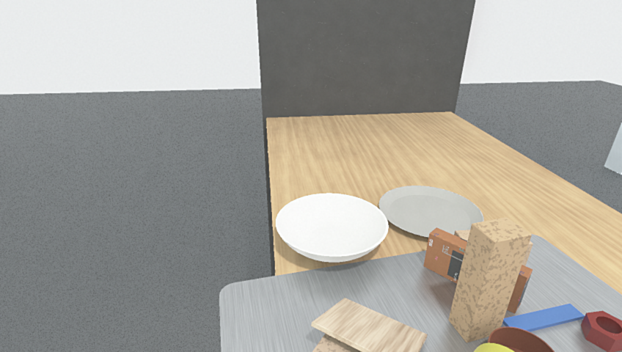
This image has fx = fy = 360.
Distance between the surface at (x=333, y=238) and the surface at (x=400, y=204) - 14.2 cm
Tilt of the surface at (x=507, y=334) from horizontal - 86 deg
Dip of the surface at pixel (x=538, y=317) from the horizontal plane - 0 deg
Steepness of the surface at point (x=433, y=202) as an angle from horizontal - 0 deg
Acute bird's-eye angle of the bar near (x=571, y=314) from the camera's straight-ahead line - 76 deg
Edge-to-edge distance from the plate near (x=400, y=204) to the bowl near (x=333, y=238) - 2.7 cm
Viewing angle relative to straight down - 64 deg
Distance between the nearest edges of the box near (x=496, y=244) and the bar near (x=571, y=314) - 1.3 cm
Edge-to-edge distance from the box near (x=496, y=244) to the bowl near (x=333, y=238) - 10.0 cm
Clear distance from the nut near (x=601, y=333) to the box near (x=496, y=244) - 8.1 cm
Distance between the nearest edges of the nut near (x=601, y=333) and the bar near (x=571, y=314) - 0.6 cm
